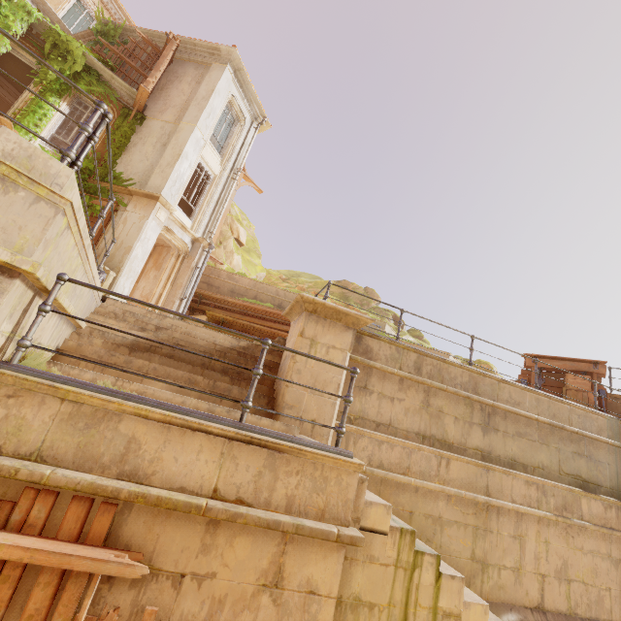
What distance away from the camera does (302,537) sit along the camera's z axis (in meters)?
3.16

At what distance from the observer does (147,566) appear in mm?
2598

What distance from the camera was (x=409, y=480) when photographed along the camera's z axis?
626 centimetres

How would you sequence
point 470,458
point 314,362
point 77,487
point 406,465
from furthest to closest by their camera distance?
point 470,458
point 406,465
point 314,362
point 77,487

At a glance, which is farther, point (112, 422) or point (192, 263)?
point (192, 263)

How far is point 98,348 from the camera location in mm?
5434

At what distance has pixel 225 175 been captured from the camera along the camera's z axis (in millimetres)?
15312

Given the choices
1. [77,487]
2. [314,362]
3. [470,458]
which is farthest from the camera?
[470,458]

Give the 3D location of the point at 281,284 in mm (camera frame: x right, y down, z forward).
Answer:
(-2672, -2400, 28984)

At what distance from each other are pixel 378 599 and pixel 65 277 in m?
4.67

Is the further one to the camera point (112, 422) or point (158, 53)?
point (158, 53)

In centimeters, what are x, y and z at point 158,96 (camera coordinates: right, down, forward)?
(-676, -952, 1381)

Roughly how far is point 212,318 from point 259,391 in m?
6.52

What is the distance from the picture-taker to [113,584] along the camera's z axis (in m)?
2.66

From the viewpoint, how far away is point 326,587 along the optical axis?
3107 mm

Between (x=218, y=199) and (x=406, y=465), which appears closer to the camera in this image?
(x=406, y=465)

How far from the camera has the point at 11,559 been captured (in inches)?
93.0

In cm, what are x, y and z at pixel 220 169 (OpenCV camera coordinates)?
(-437, -688, 1513)

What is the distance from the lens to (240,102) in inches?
617

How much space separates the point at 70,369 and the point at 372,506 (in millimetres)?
4758

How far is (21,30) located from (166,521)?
1712 cm

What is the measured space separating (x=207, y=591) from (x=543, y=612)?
25.6 ft

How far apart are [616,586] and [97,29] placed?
88.0ft
